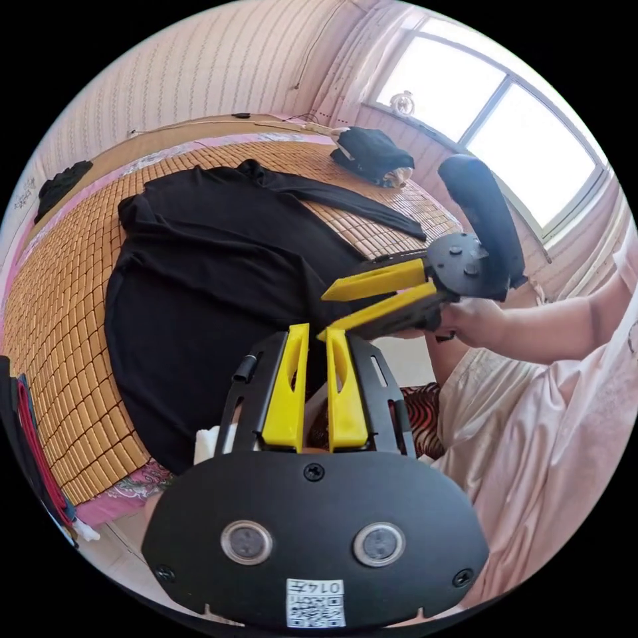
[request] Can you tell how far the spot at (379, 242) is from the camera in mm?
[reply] Approximately 440 mm.
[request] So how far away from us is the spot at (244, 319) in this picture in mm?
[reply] Approximately 254 mm.
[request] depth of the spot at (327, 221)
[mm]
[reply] Approximately 412 mm.
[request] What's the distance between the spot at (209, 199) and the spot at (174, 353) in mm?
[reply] Approximately 364 mm.
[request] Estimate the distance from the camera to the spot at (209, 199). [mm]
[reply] Approximately 333 mm.
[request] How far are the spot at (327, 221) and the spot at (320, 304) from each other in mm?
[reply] Approximately 251 mm.
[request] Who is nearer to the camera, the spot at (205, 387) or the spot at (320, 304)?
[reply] The spot at (205, 387).
